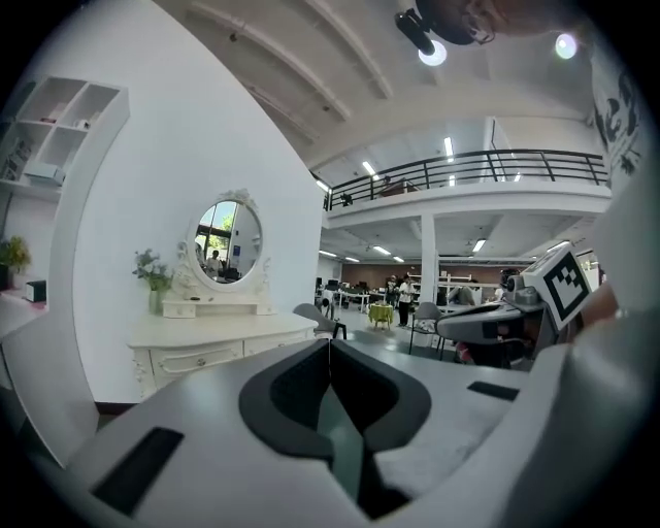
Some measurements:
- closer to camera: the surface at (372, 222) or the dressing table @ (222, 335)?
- the dressing table @ (222, 335)
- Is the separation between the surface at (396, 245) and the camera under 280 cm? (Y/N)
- N
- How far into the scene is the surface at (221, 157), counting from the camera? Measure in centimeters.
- 81.3 cm
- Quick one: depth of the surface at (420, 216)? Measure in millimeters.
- 2608 mm
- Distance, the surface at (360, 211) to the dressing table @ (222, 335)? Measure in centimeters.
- 339.1 cm
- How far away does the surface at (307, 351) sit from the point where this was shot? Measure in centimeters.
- 8.9 cm
